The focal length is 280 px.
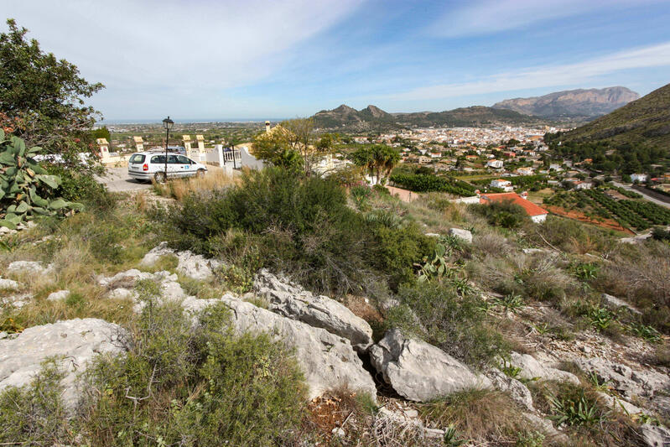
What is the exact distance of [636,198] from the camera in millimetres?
38438

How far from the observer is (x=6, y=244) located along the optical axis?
13.9 feet

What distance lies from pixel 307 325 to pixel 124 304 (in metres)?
2.02

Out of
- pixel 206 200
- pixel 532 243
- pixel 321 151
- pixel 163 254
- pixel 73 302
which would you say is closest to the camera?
pixel 73 302

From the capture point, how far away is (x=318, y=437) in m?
2.11

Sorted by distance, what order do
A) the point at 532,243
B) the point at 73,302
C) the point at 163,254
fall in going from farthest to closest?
the point at 532,243 > the point at 163,254 > the point at 73,302

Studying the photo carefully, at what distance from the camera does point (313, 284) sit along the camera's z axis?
3.88 m

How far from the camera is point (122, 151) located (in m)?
22.9

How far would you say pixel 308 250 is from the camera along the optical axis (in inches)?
160

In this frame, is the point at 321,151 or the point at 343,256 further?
the point at 321,151

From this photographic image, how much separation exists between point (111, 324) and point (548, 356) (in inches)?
194

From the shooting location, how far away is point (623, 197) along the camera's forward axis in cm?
3966

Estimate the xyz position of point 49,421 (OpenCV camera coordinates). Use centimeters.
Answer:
(-171, 119, 166)

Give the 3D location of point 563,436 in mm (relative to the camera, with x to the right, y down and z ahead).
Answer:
(1928, 1800, 2346)

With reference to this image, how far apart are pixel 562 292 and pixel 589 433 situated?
109 inches

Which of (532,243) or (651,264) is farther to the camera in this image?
(532,243)

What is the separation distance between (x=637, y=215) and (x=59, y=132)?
159ft

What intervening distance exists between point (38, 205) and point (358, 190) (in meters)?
7.94

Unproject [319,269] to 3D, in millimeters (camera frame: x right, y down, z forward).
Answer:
(-226, 655, 3943)

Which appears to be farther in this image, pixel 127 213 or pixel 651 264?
pixel 127 213

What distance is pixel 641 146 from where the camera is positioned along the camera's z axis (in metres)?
46.9

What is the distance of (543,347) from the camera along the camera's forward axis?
3654 millimetres

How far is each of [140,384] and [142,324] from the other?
48 cm
